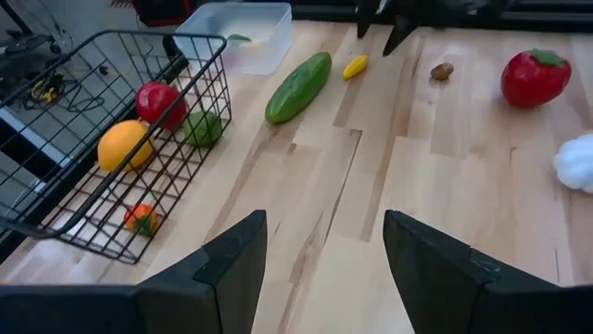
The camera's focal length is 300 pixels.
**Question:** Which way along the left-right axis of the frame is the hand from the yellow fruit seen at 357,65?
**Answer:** Left

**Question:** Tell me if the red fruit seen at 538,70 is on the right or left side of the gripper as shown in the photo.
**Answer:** Right

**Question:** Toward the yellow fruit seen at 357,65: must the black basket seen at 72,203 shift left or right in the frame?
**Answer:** Right

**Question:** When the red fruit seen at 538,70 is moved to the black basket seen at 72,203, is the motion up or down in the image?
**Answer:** Down

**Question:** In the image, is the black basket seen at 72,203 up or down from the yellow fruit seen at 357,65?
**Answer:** Down

